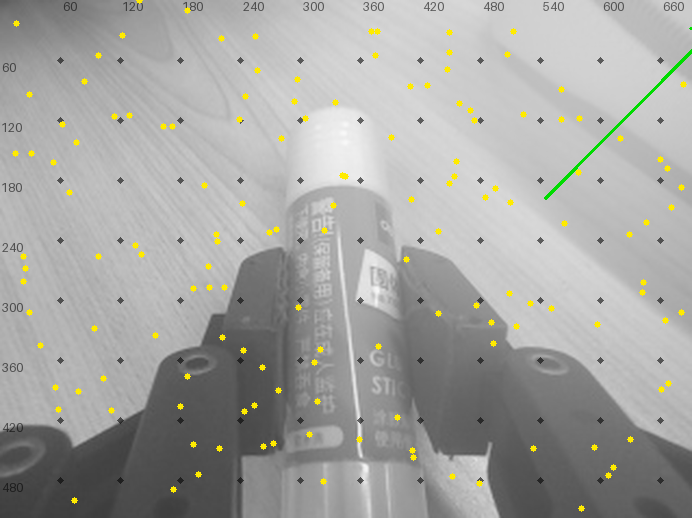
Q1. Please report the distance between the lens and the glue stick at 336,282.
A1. 0.087 meters

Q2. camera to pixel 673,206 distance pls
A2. 0.134 meters

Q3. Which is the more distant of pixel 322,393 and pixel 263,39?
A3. Pixel 263,39

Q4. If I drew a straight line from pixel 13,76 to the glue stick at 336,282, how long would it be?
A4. 0.155 meters

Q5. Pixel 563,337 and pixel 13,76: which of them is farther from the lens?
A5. Pixel 13,76

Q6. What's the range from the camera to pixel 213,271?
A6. 0.121 meters

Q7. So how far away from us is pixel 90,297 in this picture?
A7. 0.117 meters

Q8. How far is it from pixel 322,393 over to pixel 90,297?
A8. 0.075 meters

